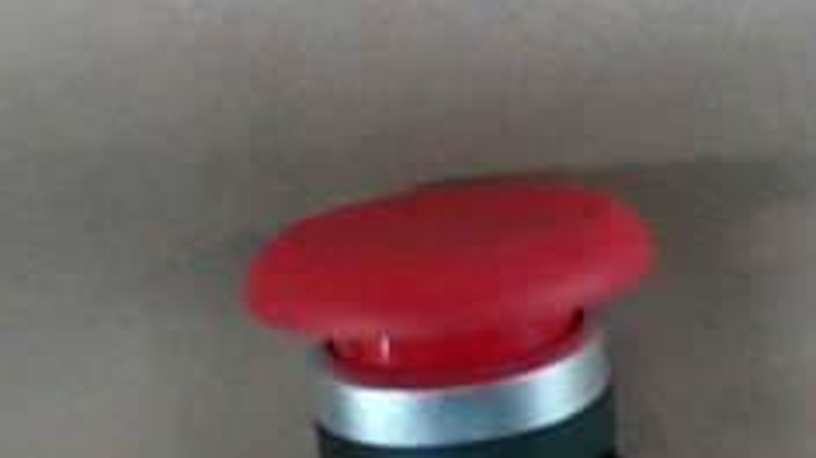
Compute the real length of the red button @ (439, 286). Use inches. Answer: around 1.5 inches
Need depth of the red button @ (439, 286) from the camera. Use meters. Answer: It's 0.126 meters away.
